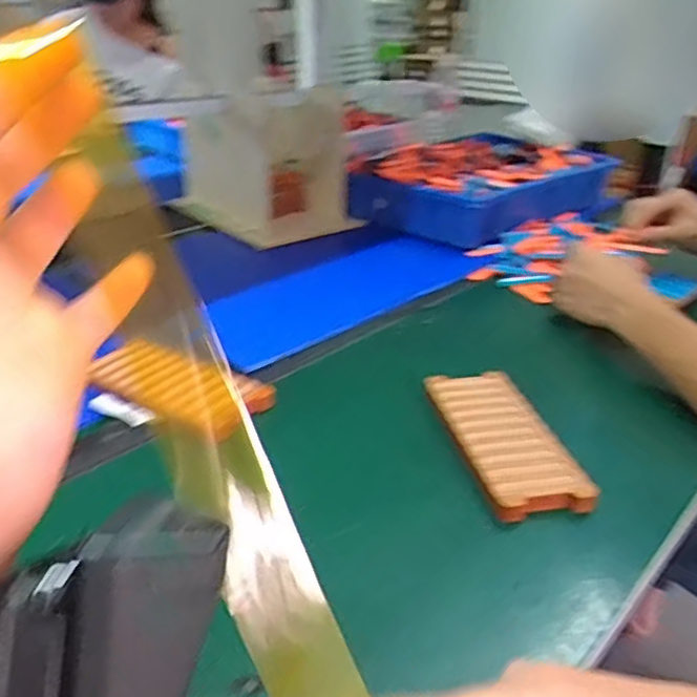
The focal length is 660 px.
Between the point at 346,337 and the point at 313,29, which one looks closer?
the point at 346,337

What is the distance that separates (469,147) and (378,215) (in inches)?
9.49

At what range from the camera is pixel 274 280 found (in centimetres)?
106.1

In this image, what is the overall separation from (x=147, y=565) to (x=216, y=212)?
3.277 feet

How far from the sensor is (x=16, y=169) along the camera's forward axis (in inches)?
7.64

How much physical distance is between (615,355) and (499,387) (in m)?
0.184

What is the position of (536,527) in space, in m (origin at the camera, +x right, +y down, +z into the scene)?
(0.130, 0.124, 0.456)

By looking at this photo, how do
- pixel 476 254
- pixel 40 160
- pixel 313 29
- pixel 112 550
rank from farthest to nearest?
pixel 313 29, pixel 476 254, pixel 40 160, pixel 112 550

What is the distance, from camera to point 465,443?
0.531m

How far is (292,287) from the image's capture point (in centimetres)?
105.9

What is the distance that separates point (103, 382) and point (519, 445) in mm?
368

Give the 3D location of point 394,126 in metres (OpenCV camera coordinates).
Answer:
(0.098, -0.479, 1.425)

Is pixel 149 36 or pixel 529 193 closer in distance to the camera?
pixel 529 193

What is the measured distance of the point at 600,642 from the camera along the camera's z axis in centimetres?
37.9

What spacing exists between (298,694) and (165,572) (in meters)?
0.114

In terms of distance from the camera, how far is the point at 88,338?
0.684 ft

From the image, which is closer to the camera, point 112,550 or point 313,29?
point 112,550

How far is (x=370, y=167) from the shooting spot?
3.402ft

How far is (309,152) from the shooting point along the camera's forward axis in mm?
1043

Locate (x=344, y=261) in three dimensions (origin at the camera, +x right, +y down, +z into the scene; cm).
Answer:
(-0.6, -13.4, 101.9)

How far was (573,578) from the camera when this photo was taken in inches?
16.49

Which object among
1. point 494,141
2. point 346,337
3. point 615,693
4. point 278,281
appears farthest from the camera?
point 494,141

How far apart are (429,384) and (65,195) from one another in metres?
0.433
